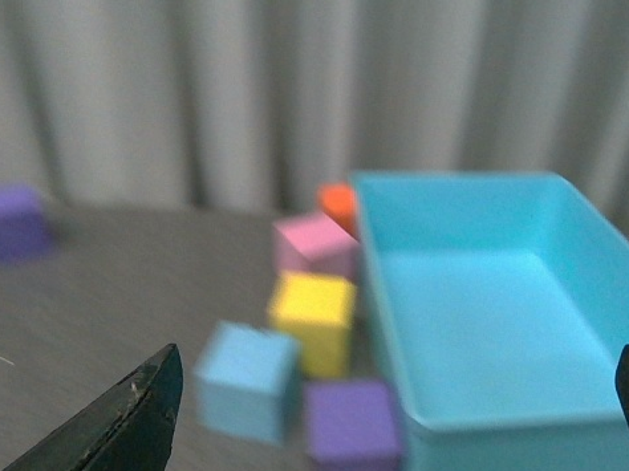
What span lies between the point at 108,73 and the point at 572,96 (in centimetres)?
55.8

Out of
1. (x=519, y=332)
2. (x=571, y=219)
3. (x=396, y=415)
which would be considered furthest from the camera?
(x=571, y=219)

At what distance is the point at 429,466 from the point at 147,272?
0.338 m

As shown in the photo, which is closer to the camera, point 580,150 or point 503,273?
point 503,273

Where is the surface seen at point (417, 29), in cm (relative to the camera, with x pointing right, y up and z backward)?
(12.0, 24.0, -61.1)

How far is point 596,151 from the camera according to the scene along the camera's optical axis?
2.220 ft

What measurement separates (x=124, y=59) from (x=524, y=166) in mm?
511

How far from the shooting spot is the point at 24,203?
54.5 centimetres

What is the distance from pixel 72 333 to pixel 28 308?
0.057m

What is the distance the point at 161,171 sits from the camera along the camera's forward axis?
687 mm

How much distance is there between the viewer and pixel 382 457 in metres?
0.328

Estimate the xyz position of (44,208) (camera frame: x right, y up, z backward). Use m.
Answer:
(-0.307, 0.030, -0.618)

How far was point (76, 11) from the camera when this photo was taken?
560mm

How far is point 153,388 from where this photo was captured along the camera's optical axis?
8.7cm

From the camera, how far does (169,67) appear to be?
620 millimetres

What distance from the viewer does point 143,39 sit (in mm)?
603

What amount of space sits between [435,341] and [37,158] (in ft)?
1.744

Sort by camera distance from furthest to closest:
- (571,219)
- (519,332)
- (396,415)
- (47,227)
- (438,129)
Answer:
1. (438,129)
2. (47,227)
3. (571,219)
4. (519,332)
5. (396,415)

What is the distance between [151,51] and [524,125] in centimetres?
46.6

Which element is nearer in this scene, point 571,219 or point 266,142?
point 571,219

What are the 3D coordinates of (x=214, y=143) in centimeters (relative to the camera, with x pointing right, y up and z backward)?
(-12.3, 11.3, -66.4)

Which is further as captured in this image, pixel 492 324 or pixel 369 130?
pixel 369 130

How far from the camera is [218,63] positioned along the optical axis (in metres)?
0.608
